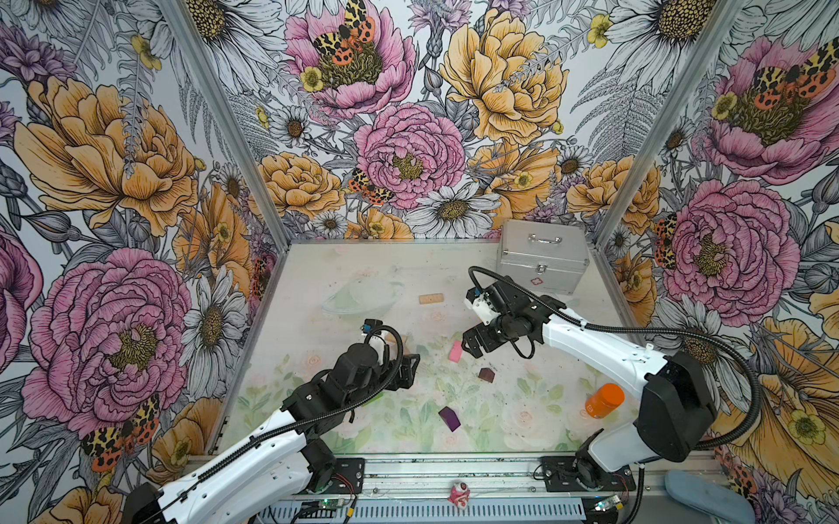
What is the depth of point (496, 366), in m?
0.927
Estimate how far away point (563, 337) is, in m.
0.562
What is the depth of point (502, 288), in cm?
66.9
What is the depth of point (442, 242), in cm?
126.9
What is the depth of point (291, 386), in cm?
88.8
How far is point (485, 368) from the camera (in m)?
0.923
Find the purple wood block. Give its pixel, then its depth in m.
(449, 417), 0.833 m
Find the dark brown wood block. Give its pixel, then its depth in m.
(486, 373), 0.895 m
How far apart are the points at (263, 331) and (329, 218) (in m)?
0.445
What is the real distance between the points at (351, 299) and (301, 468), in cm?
52.2
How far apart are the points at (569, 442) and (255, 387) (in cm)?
81.3
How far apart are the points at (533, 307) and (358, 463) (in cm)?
54.2
